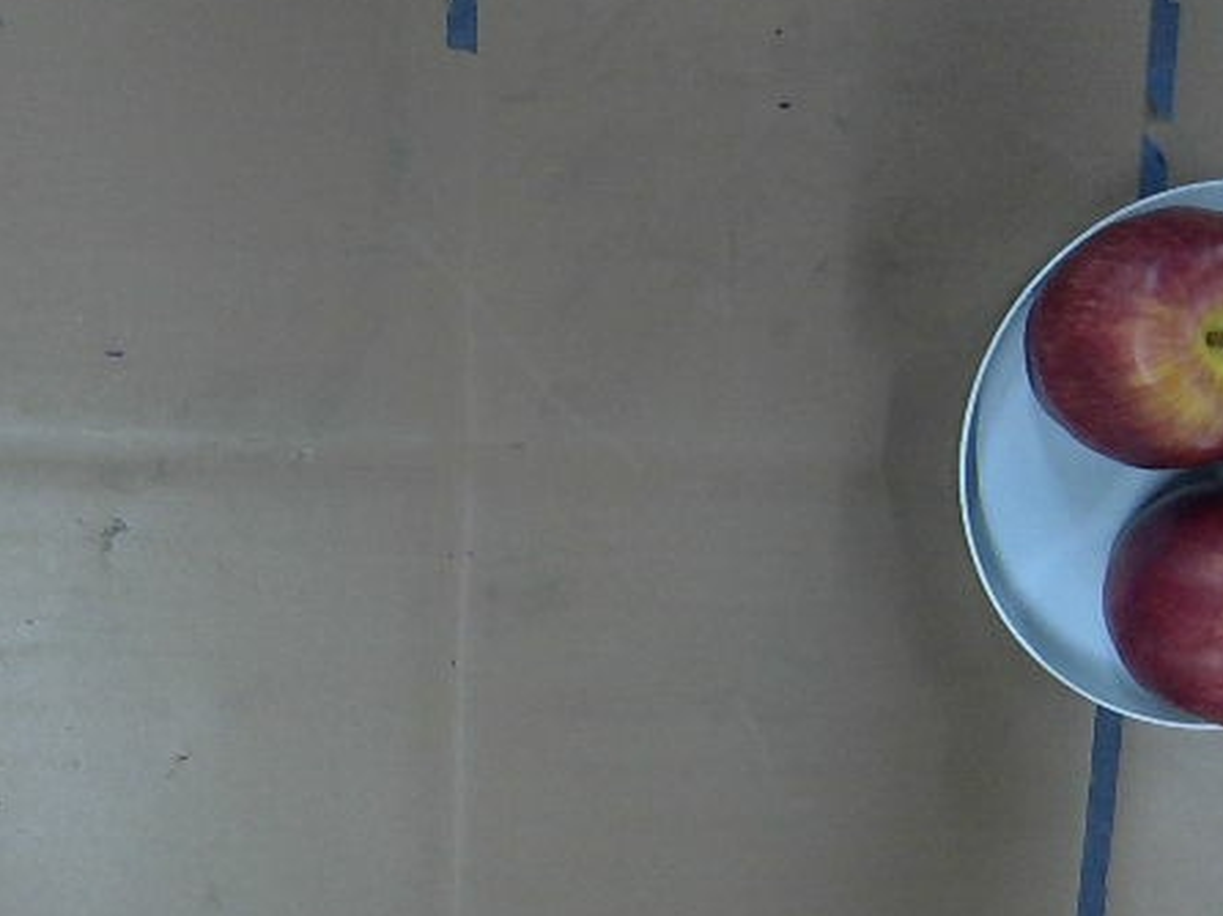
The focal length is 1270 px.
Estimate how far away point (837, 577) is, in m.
0.442
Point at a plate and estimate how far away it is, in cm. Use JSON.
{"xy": [1046, 503], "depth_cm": 43.4}
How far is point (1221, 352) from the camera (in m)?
0.367
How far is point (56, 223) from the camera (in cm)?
42.1
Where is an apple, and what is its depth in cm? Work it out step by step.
Location: (1166, 333)
Edges: (1168, 207), (1168, 467)
Size in the image = 467 - 207 = 260 px
Physical size ≈ 7.8 cm
Distance from the camera = focal length * physical size / size in the image = 1270 * 7.8 / 260 = 38.1 cm
